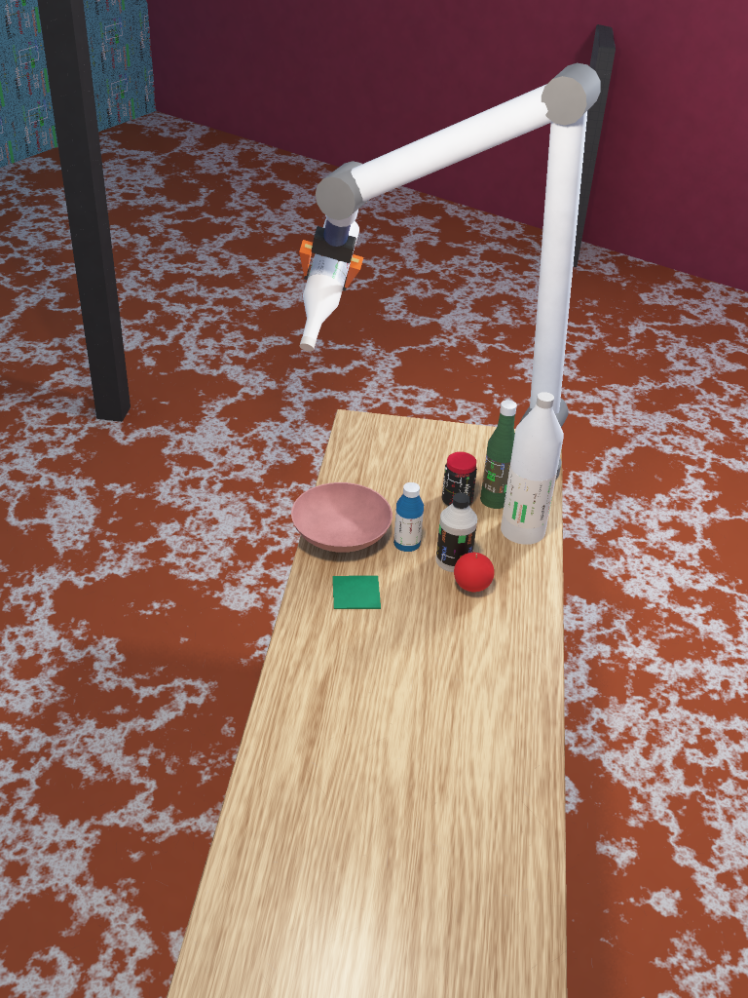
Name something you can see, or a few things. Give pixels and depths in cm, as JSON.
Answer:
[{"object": "jar", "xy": [459, 477], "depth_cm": 208.3}]

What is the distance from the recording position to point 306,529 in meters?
2.046

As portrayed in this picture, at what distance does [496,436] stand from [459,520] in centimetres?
22.4

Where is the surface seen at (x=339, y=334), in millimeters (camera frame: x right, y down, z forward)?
(-125, -595, 3863)

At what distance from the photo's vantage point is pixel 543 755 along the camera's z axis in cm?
166.6

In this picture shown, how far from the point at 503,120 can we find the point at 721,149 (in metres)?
2.613

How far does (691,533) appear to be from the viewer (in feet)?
10.050

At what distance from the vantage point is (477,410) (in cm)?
351.3

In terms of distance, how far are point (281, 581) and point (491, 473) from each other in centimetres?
91.5

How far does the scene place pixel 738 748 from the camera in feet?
8.064

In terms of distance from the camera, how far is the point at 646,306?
4139mm

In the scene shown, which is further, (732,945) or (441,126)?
(441,126)

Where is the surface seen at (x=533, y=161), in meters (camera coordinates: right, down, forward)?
(0.676, -1.433, 4.522)

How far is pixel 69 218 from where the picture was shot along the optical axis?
9.703ft

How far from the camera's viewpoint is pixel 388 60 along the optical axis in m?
4.677

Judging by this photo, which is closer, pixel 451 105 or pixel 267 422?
pixel 267 422

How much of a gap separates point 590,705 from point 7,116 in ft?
12.750

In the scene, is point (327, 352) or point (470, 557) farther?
point (327, 352)
